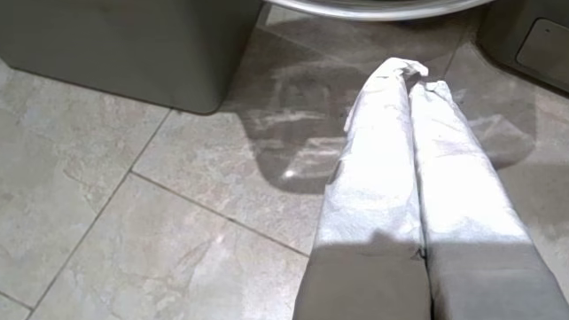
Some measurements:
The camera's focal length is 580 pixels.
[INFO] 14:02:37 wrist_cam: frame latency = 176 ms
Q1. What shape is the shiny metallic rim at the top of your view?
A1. It is curved, like part of a circle.

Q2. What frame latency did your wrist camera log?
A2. 176 ms

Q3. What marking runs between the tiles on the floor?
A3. Thin, dark grout lines

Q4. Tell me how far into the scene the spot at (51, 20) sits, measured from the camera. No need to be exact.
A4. 706 mm

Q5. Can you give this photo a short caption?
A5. A gripper with pale, wrapped fingers reaches over a tiled floor toward a curved metallic rim.

